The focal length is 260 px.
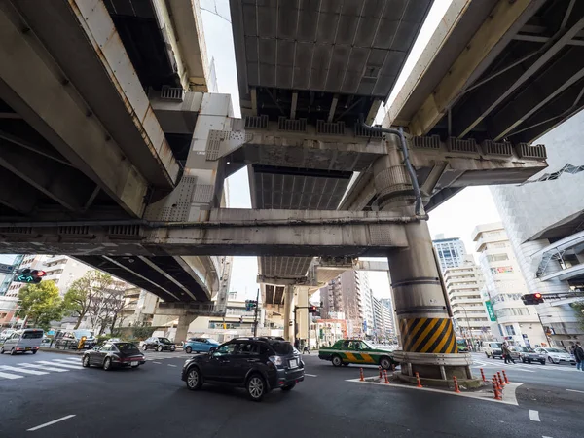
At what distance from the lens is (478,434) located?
4602mm

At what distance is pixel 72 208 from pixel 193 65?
7.64 meters

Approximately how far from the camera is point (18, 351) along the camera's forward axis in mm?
21406

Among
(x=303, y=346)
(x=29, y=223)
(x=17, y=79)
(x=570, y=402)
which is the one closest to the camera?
(x=17, y=79)

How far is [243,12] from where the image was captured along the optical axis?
7676mm

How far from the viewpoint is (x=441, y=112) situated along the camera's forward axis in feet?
33.7

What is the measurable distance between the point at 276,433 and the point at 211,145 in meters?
9.70

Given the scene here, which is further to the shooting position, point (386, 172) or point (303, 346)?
point (303, 346)

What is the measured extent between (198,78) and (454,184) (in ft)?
43.6

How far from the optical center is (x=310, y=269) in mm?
36750

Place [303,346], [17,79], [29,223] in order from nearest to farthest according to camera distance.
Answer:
1. [17,79]
2. [29,223]
3. [303,346]

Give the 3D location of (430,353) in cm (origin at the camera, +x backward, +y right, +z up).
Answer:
(-851, 454, -441)

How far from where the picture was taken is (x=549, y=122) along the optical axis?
11.7 metres

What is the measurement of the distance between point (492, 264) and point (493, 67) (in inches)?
2834

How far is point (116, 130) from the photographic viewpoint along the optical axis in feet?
22.7

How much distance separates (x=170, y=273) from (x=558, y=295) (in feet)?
170

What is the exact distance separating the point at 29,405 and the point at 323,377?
9.78 m

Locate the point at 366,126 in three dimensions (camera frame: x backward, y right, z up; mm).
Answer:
(-10922, 3126, 3902)

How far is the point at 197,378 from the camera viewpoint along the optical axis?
8.54 metres

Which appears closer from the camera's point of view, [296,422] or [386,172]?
[296,422]

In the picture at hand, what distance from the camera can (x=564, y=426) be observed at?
5051 mm

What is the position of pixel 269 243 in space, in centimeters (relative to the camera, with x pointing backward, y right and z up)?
(-941, -83, -90)

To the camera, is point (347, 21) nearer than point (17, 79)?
No
